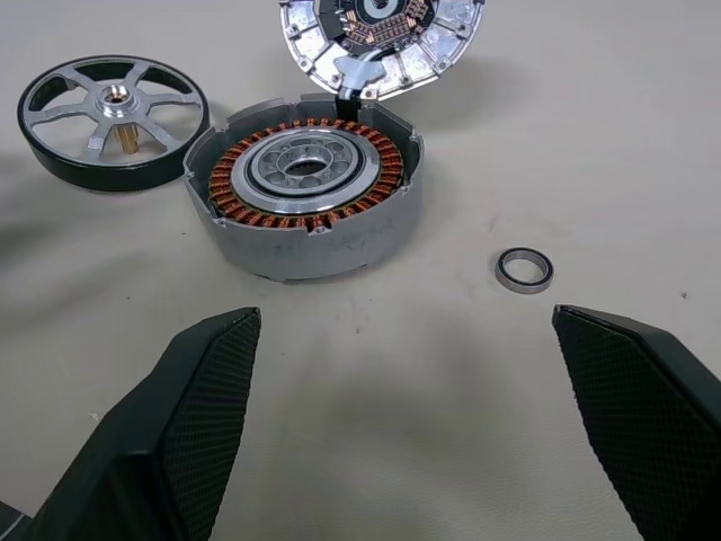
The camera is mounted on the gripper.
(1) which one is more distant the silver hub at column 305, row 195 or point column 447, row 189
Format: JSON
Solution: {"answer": "point column 447, row 189"}
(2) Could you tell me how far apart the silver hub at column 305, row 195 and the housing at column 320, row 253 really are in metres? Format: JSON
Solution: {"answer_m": 0.026}
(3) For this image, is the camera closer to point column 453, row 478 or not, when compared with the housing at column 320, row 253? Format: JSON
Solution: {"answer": true}
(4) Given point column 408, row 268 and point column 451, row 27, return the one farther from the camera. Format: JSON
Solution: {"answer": "point column 451, row 27"}
